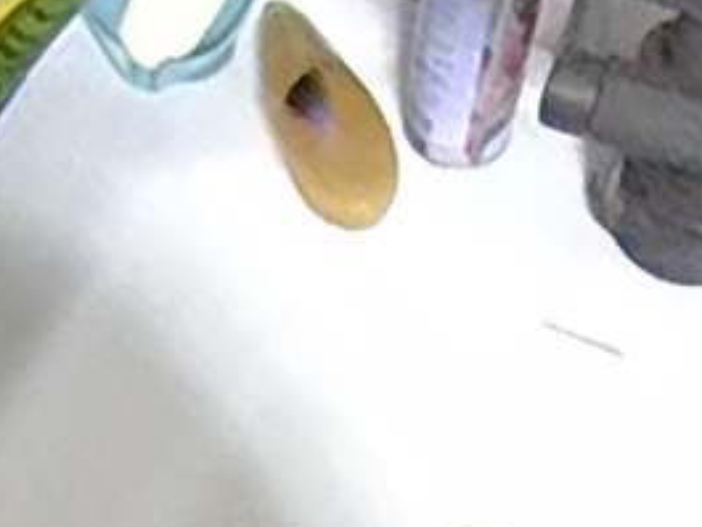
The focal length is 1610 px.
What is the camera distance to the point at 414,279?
2.571 feet

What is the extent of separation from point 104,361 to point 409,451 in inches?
6.28

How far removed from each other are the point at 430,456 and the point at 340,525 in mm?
56

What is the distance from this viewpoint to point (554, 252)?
2.577ft

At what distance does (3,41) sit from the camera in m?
0.570

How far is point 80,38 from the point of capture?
0.760 metres

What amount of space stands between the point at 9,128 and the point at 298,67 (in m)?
0.139

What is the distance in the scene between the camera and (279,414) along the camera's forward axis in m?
0.781

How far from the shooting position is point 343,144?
0.774 m

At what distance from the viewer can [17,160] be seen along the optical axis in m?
0.758

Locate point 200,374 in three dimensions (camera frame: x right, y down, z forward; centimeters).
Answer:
(-7.2, 5.3, 76.6)

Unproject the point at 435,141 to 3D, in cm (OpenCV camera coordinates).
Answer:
(4.1, -5.9, 77.7)

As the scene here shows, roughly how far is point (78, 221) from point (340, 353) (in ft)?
0.465

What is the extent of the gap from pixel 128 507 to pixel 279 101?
0.669ft

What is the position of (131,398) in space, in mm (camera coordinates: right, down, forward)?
(-103, 63, 752)

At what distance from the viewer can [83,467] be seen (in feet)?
2.401

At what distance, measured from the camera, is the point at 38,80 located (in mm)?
759

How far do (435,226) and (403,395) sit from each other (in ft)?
0.282
